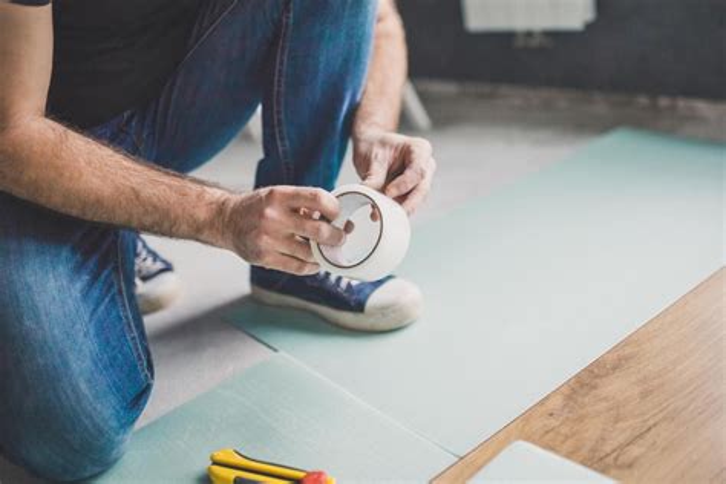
Q: please estimate depth for the white tape roll seen at 366,236
A. 2.52 m
B. 1.62 m
C. 3.91 m
D. 6.08 m
A: B
Q: At what distance from the camera does the sneaker sole seen at 343,316 appear?
A. 1.90 m
B. 1.16 m
C. 0.71 m
D. 3.10 m
A: A
Q: I want to know how far the sneaker sole seen at 343,316 is from the white tape roll seen at 366,236.
A. 0.30 m
B. 0.18 m
A: A
